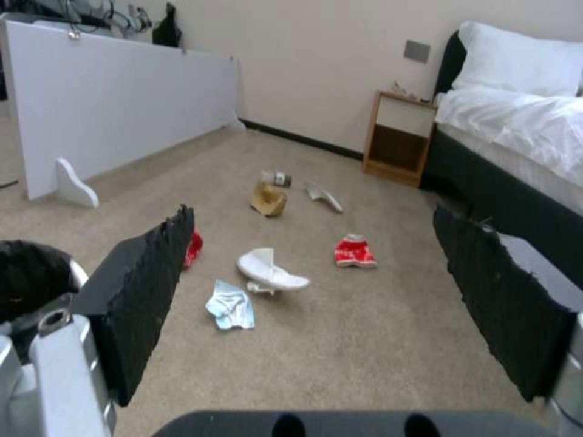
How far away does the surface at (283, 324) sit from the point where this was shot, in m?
Around 0.768 m.
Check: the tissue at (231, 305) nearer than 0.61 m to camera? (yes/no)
no
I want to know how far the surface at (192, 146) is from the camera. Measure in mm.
Estimated at 1819 mm.
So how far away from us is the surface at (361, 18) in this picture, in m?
It's about 2.184 m away.
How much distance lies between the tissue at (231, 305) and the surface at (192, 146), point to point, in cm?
Close to 126.1 cm.
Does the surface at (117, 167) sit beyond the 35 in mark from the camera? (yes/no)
yes
